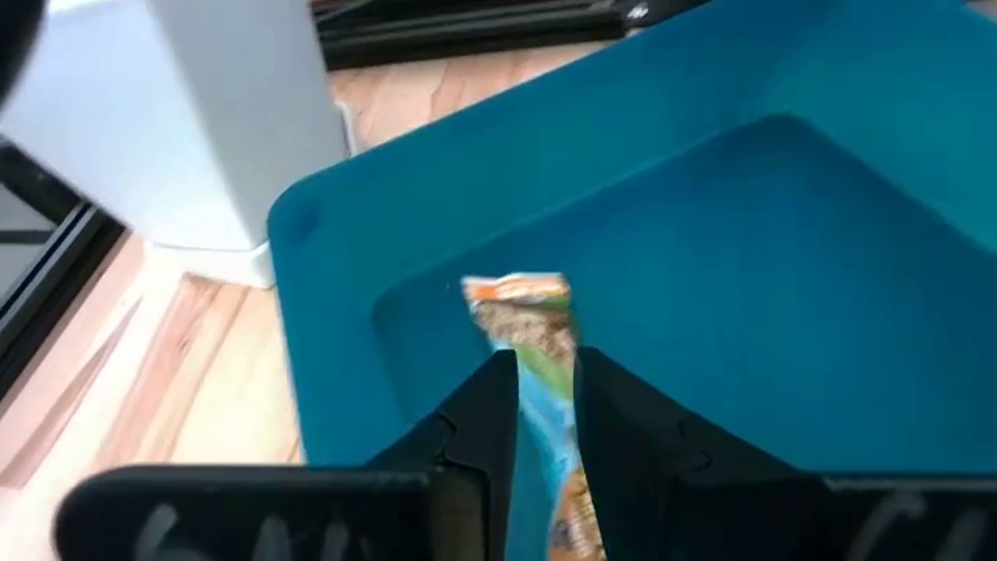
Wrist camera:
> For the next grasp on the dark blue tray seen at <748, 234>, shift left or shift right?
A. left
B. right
B. right
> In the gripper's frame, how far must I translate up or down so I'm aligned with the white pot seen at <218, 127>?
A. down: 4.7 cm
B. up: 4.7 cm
B. up: 4.7 cm
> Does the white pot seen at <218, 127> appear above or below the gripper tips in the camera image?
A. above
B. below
A. above
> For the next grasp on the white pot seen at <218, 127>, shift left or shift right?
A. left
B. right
A. left
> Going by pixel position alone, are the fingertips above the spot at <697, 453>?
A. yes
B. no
A. yes
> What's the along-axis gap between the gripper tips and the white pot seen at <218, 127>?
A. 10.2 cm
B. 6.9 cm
A. 10.2 cm
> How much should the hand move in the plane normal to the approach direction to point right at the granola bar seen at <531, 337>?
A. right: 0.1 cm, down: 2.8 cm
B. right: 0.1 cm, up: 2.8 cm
A. right: 0.1 cm, down: 2.8 cm
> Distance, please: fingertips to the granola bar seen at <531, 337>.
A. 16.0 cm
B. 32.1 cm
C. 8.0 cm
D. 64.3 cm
C. 8.0 cm
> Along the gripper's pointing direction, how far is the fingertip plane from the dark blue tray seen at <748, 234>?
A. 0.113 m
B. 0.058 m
A. 0.113 m
